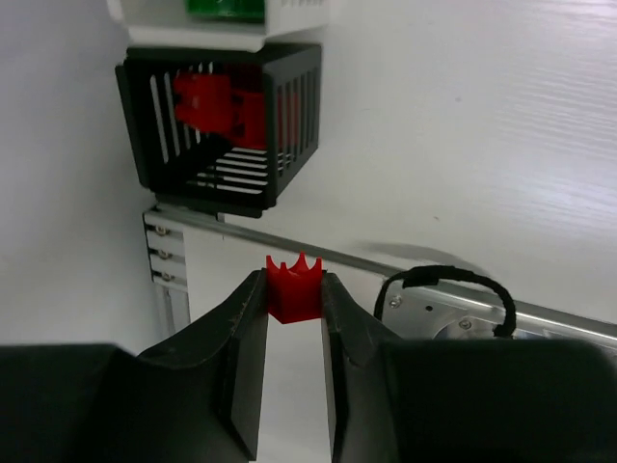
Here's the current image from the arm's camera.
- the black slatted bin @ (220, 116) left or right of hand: Left.
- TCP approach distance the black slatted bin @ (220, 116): 0.11 m.
